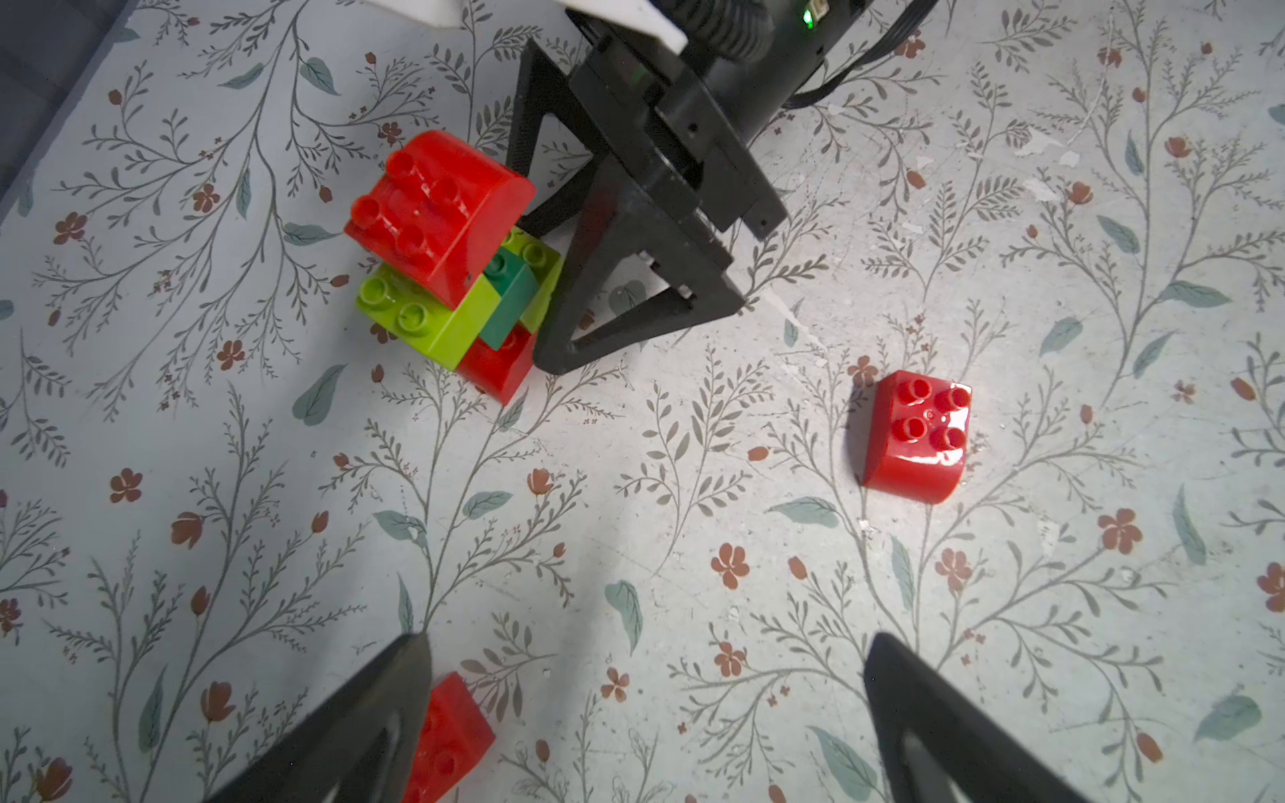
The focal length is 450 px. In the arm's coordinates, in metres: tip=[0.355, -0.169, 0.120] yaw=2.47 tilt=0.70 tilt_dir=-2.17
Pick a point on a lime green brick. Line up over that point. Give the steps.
Lime green brick: pixel (432, 321)
Spot straight below the gripper: (656, 581)
Offset right in the image ≈ -0.069 m
Offset up in the image ≈ 0.084 m
Image right, in the arm's axes = (cos(yaw), sin(yaw)) = (cos(2.47), sin(2.47)) = (-0.783, 0.622)
Image up, in the arm's axes = (-sin(yaw), cos(yaw)) = (-0.622, -0.783)
Move = offset right × image right + offset up × image up = -0.069 × (-0.783, 0.622) + 0.084 × (-0.622, -0.783) = (0.002, -0.109) m
Target = tip + move = (0.355, -0.169) + (0.002, -0.109) = (0.357, -0.278) m
Length of the move = √(0.002² + (-0.109)²) = 0.109 m
Lined up before moving (within 0.02 m)? 0.109 ≥ 0.02, so no
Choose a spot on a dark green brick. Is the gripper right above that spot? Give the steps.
Dark green brick: pixel (512, 293)
Spot straight below the gripper: (656, 581)
Offset right in the image ≈ -0.052 m
Offset up in the image ≈ 0.104 m
Image right, in the arm's axes = (cos(yaw), sin(yaw)) = (cos(2.47), sin(2.47)) = (-0.783, 0.622)
Image up, in the arm's axes = (-sin(yaw), cos(yaw)) = (-0.622, -0.783)
Move = offset right × image right + offset up × image up = -0.052 × (-0.783, 0.622) + 0.104 × (-0.622, -0.783) = (-0.024, -0.114) m
Target = tip + move = (0.355, -0.169) + (-0.024, -0.114) = (0.331, -0.283) m
Length of the move = √((-0.024)² + (-0.114)²) = 0.116 m
Lined up (within 0.02 m)? 0.116 ≥ 0.02, so no
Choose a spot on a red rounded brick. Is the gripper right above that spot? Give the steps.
Red rounded brick: pixel (439, 210)
Spot straight below the gripper: (656, 581)
Offset right in the image ≈ -0.059 m
Offset up in the image ≈ 0.108 m
Image right, in the arm's axes = (cos(yaw), sin(yaw)) = (cos(2.47), sin(2.47)) = (-0.783, 0.622)
Image up, in the arm's axes = (-sin(yaw), cos(yaw)) = (-0.622, -0.783)
Move = offset right × image right + offset up × image up = -0.059 × (-0.783, 0.622) + 0.108 × (-0.622, -0.783) = (-0.021, -0.121) m
Target = tip + move = (0.355, -0.169) + (-0.021, -0.121) = (0.334, -0.290) m
Length of the move = √((-0.021)² + (-0.121)²) = 0.123 m
Lined up (within 0.02 m)? 0.123 ≥ 0.02, so no
